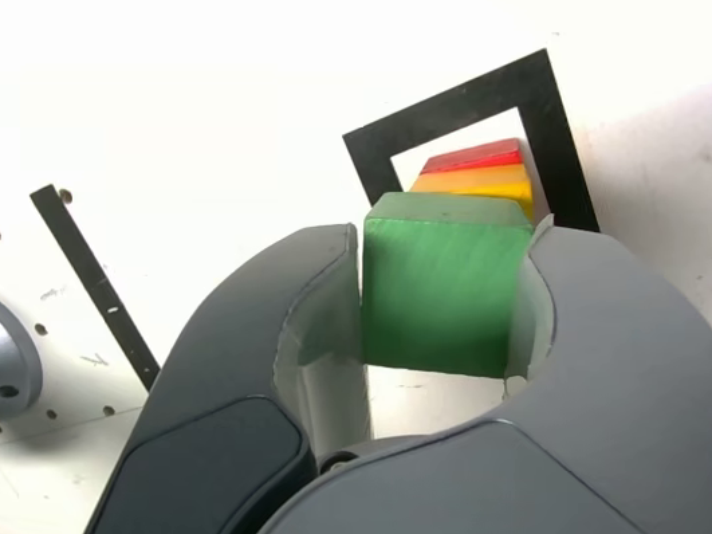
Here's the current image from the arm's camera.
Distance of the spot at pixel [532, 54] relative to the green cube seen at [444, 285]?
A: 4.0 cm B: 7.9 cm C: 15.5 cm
C
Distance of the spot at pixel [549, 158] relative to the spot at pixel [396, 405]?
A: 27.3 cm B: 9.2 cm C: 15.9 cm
C
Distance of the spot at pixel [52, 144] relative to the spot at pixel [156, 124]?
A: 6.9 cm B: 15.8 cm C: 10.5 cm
A
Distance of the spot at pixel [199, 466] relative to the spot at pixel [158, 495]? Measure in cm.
0.6 cm
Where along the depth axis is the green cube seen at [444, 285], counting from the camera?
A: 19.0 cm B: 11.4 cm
B
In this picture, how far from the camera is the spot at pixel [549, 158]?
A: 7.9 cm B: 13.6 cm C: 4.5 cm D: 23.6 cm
D
